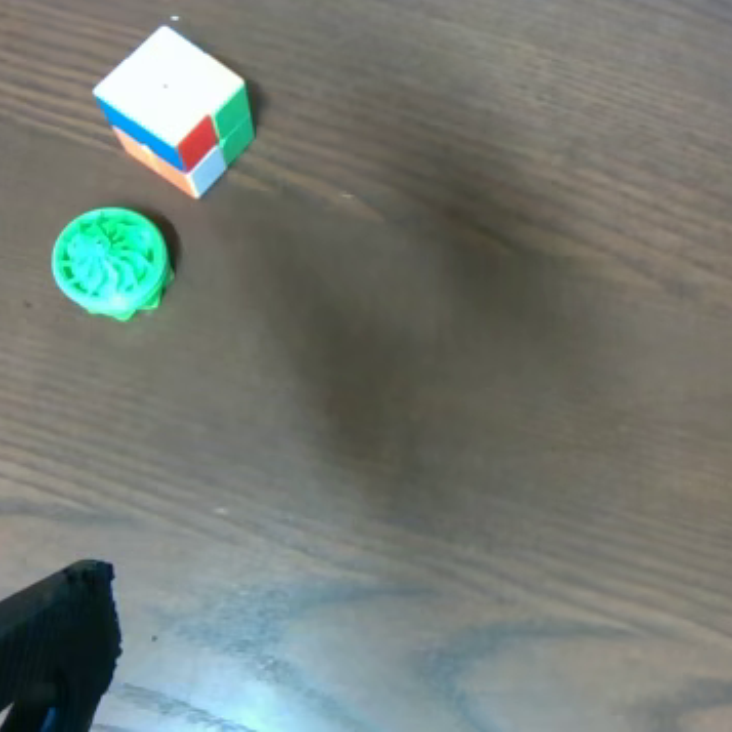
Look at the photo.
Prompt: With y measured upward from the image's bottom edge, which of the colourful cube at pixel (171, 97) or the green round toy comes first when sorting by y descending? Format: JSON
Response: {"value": "the colourful cube"}

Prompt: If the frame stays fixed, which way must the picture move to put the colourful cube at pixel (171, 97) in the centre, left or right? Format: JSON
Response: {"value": "right"}

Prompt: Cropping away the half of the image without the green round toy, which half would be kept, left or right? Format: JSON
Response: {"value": "left"}

